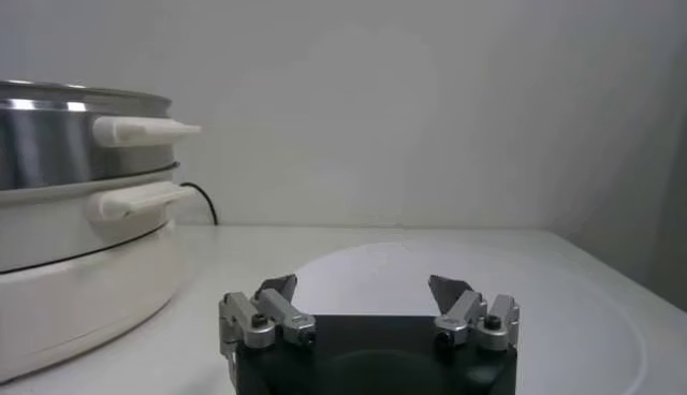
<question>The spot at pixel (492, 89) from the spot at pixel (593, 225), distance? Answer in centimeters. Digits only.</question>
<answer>31.0</answer>
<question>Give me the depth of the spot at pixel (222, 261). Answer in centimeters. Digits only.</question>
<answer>50.9</answer>
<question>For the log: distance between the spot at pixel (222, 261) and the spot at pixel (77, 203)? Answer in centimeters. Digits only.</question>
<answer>25.4</answer>
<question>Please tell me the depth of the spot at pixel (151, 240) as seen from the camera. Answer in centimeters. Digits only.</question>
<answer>34.3</answer>
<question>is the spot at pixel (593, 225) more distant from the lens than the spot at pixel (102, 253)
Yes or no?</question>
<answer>yes</answer>
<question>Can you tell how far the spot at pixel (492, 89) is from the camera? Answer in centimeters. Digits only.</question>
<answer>59.8</answer>
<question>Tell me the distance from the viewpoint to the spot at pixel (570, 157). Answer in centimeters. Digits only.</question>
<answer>61.1</answer>
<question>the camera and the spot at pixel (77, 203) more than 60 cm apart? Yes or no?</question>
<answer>no</answer>
